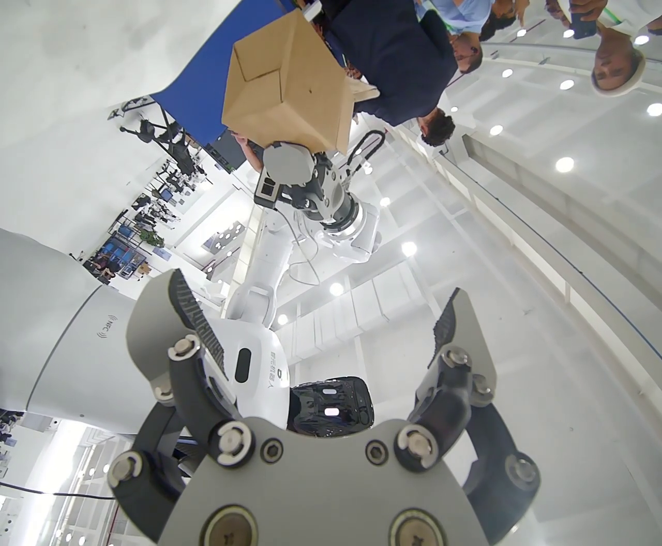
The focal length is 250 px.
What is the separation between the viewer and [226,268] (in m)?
7.98

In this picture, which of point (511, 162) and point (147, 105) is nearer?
point (147, 105)

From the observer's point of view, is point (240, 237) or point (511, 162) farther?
point (240, 237)

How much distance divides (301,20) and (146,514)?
297 millimetres

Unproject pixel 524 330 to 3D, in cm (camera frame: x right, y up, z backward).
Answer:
(371.1, -93.8, -439.4)

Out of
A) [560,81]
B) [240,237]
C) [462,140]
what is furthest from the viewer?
[240,237]

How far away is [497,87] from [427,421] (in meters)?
7.55

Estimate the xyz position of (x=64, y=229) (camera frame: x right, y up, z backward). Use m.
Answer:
(-3.867, 0.748, -3.470)

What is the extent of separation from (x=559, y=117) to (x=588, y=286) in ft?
9.77

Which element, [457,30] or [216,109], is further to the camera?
[457,30]

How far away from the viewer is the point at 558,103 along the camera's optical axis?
391.3 centimetres

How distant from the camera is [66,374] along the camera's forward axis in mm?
311

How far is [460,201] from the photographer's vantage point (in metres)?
5.55

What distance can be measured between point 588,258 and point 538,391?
2299mm

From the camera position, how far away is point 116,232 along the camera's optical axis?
223.59 inches

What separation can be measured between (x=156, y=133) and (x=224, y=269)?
534.9 cm

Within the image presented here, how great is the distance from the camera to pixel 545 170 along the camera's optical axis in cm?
390.6

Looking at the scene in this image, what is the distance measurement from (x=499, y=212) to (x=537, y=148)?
1209 millimetres

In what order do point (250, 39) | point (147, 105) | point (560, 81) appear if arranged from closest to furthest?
point (250, 39) → point (147, 105) → point (560, 81)

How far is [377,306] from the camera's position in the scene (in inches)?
226.18

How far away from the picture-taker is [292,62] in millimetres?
187

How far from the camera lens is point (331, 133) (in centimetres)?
23.5

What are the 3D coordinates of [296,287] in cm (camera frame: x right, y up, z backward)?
(-73.9, -22.4, -718.8)
